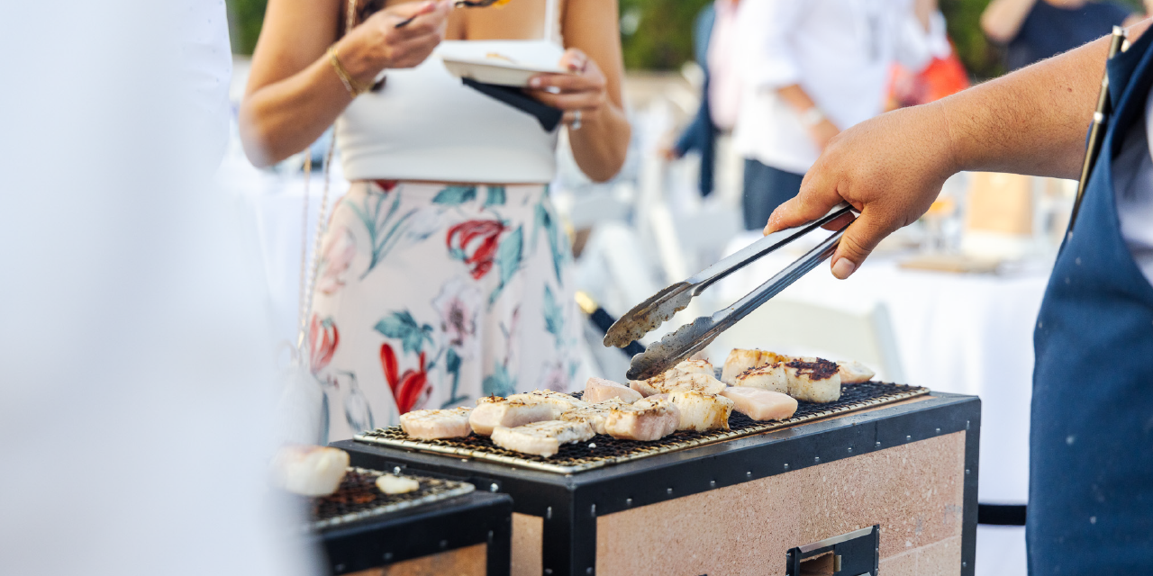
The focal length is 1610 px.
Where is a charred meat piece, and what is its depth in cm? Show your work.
Location: (540, 436)
Edge pixels: (493, 440), (593, 432)
Apparent size = sqrt((593 - 493)^2 + (440 - 432)^2) = 100 px
Real size ≈ 7.6 cm
Distance = focal length * real size / apparent size = 1610 * 7.6 / 100 = 122.4 cm
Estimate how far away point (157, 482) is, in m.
0.839
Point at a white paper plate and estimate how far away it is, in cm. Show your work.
Location: (496, 70)
Edge pixels: (444, 66), (571, 73)
Apparent size = sqrt((571 - 444)^2 + (73 - 66)^2) = 127 px
Real size ≈ 13.5 cm
Distance = focal length * real size / apparent size = 1610 * 13.5 / 127 = 171.1 cm
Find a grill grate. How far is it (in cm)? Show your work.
Location: (632, 447)
Edge pixels: (355, 438), (927, 391)
Apparent size = sqrt((927 - 355)^2 + (438 - 391)^2) = 574 px
Real size ≈ 44.6 cm
Distance = focal length * real size / apparent size = 1610 * 44.6 / 574 = 125.1 cm
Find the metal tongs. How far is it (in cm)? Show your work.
Location: (721, 317)
Edge pixels: (604, 345), (851, 211)
Apparent size = sqrt((851 - 604)^2 + (345 - 211)^2) = 281 px
Real size ≈ 22.0 cm
Distance = focal length * real size / apparent size = 1610 * 22.0 / 281 = 126.0 cm
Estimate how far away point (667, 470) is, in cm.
117.9
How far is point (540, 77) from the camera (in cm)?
175.5
